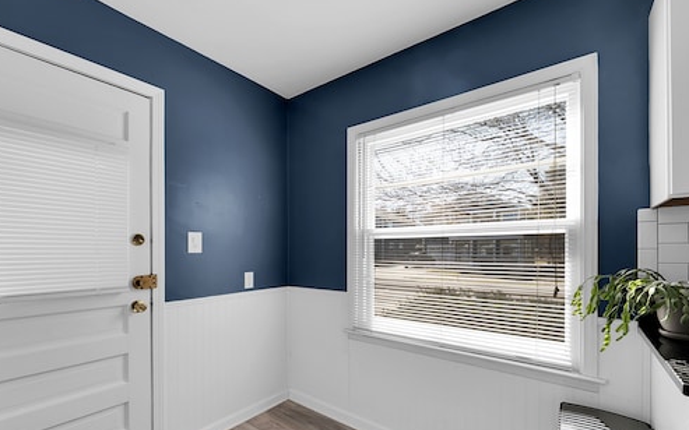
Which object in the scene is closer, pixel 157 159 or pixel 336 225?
pixel 157 159

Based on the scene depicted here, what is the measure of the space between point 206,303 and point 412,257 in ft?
4.53

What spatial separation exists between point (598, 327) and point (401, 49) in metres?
1.87

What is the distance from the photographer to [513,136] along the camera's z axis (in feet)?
6.31

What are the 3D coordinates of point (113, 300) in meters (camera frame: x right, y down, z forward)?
(-1.24, 0.46, 1.73)

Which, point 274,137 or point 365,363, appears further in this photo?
point 274,137

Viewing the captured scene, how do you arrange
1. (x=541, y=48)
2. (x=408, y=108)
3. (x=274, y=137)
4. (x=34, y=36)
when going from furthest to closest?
(x=274, y=137) → (x=408, y=108) → (x=541, y=48) → (x=34, y=36)

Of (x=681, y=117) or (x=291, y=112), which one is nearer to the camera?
(x=681, y=117)

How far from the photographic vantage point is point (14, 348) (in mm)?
1366

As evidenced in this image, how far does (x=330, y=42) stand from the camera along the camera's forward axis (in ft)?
7.31

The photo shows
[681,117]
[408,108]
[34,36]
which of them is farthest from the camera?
[408,108]

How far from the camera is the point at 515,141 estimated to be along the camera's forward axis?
1.92 meters

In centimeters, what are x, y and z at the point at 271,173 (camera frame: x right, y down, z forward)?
(-60, -32, 277)

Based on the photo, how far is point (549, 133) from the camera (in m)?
1.83

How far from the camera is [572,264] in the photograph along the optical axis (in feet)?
5.66

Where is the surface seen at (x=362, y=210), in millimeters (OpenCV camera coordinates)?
(114, -26, 2460)

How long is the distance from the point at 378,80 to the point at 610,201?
149 cm

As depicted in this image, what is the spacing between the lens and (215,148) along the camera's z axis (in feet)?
7.66

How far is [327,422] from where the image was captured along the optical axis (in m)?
2.39

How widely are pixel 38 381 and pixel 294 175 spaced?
206 centimetres

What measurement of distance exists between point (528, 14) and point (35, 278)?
270cm

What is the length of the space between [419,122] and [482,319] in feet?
3.98

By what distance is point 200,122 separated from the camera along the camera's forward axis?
224 centimetres
